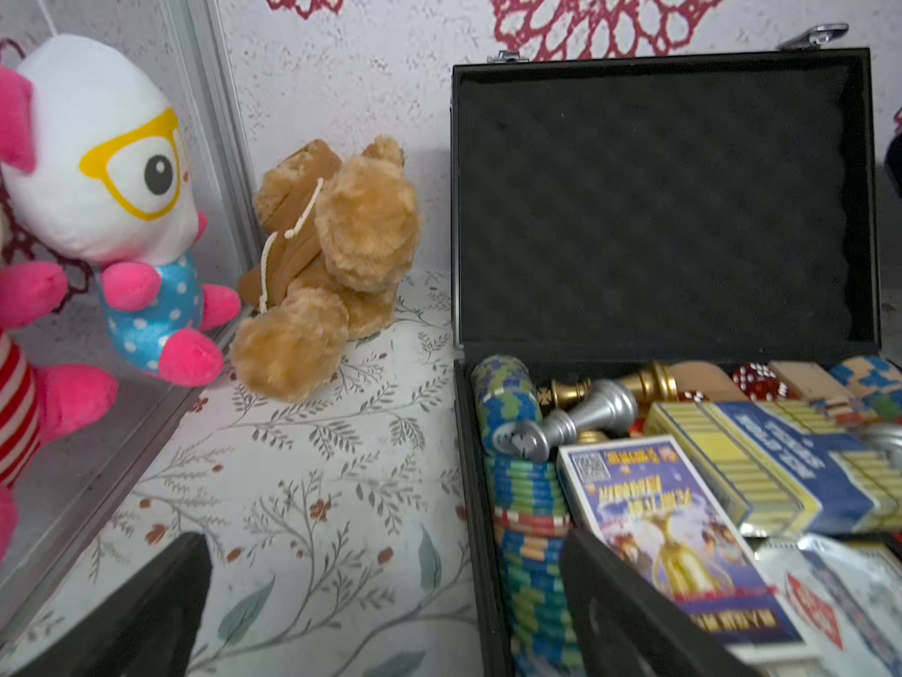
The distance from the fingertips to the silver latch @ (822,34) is 439 mm.
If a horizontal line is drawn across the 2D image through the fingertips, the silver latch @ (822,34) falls above it.
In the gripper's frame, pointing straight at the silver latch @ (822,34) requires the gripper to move up.
